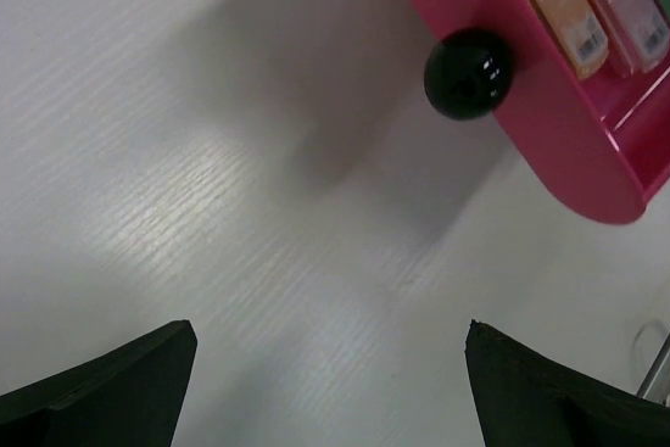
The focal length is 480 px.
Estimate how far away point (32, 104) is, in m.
0.202
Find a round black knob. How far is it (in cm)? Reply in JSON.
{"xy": [468, 77], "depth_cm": 15.8}
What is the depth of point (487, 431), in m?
0.127
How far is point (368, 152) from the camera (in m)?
0.277
